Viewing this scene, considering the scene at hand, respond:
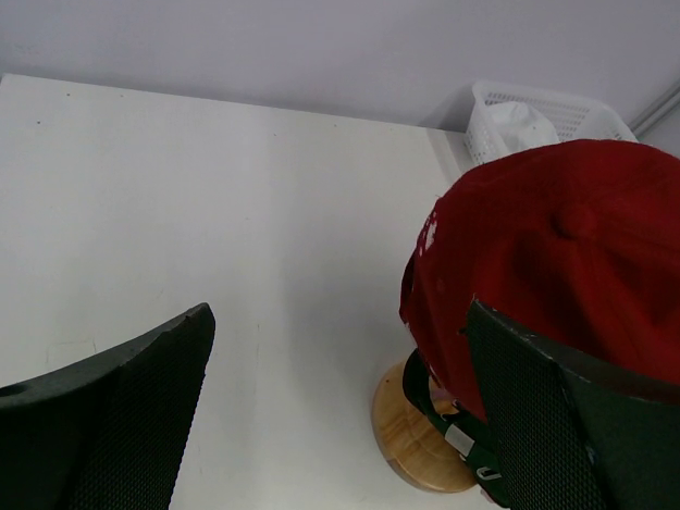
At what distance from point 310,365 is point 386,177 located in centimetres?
33.6

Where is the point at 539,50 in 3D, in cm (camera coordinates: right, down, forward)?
(33.0, -33.9, 70.0)

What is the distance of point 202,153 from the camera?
58.8 centimetres

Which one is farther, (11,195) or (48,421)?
(11,195)

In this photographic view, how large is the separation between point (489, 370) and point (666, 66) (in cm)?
95.1

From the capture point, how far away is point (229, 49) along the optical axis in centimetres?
60.3

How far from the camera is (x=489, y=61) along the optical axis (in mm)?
699

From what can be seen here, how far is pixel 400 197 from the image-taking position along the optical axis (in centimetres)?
65.8

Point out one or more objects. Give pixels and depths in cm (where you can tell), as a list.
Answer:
- stand (410, 432): 44.0 cm
- red hat (557, 259)

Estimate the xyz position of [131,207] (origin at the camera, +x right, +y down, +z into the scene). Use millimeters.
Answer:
(-250, -57, 509)

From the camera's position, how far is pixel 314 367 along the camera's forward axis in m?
0.468

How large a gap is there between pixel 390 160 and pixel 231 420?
0.465 meters

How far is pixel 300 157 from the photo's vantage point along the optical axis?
0.641m

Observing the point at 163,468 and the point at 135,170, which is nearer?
the point at 163,468

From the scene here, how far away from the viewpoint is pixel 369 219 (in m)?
0.614

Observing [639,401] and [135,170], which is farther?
[135,170]

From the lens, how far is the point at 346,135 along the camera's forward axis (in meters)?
0.698

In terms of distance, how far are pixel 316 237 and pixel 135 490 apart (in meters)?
0.480
